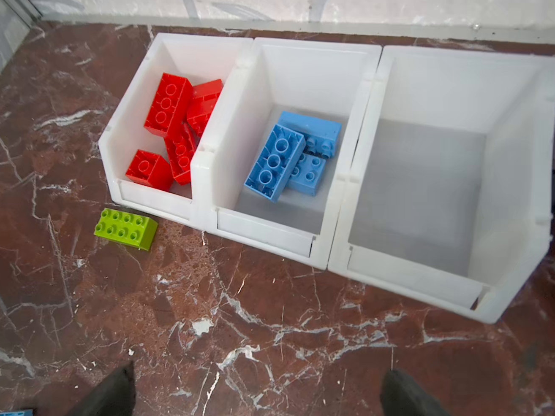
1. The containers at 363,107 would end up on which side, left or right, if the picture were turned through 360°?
right
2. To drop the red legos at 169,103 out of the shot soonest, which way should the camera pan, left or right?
right
